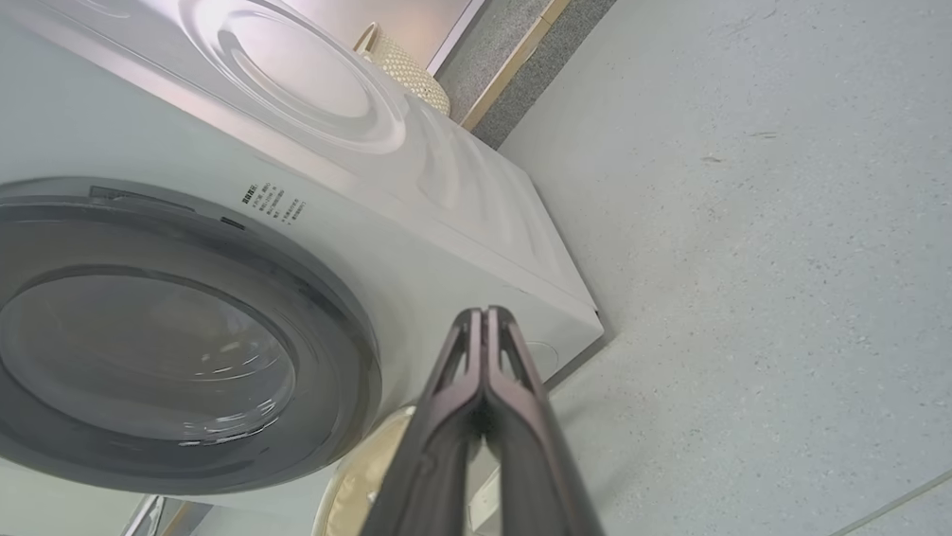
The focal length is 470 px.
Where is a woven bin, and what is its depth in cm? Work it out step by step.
Location: (376, 45)
Edge pixels: (362, 34), (448, 114)
Apparent size = √((448 − 362)² + (114 − 34)²) = 117 px
Real size ≈ 26.5 cm
Depth = focal length × real size / apparent size = 470 × 26.5 / 117 = 106.5 cm
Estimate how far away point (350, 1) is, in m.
1.208
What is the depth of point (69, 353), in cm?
54.0
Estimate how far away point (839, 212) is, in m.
0.488
